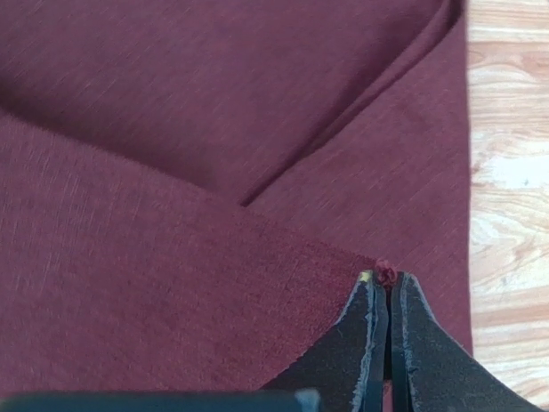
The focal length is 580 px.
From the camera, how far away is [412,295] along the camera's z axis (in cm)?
12.4

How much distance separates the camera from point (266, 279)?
0.716ft

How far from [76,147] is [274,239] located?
8.6cm

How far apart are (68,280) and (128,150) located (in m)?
0.06

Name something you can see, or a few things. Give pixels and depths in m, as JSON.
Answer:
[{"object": "napkin", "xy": [109, 64], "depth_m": 0.260}]

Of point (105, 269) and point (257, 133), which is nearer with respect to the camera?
point (105, 269)

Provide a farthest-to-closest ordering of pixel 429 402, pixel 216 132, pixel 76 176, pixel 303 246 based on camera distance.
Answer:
pixel 216 132 → pixel 76 176 → pixel 303 246 → pixel 429 402

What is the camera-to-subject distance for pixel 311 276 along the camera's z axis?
0.21 metres

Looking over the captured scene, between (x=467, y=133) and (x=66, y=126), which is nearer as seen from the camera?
(x=66, y=126)

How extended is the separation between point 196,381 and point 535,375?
0.19 meters

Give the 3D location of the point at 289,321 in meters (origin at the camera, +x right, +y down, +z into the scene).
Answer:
(0.006, 0.042, 0.212)

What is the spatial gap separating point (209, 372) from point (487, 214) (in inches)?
6.30

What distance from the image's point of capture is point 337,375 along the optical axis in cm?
8.3

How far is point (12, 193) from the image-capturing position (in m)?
0.25

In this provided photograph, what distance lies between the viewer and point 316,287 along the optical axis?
207 millimetres

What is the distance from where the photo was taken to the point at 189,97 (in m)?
0.27

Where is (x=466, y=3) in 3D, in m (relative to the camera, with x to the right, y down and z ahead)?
(0.091, -0.097, 0.266)

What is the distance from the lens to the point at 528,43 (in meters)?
0.29
